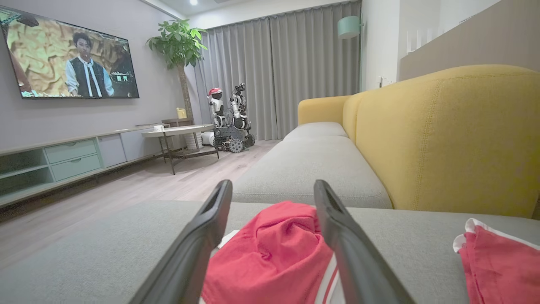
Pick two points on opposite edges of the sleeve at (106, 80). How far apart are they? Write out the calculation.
Real size ≈ 30.4 cm
Edge pixels: (103, 68), (111, 96)
Size in the image = sqrt((111 - 103)^2 + (96 - 68)^2) = 29 px
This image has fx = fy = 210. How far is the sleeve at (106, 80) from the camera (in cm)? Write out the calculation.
Distance = focal length * real size / size in the image = 210 * 30.4 / 29 = 220.1 cm
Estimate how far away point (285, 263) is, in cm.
24.5
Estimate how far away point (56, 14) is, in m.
1.78
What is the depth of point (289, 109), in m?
3.72
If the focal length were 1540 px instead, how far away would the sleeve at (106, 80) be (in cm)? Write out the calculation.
Distance = focal length * real size / size in the image = 1540 * 30.4 / 29 = 1614.3 cm
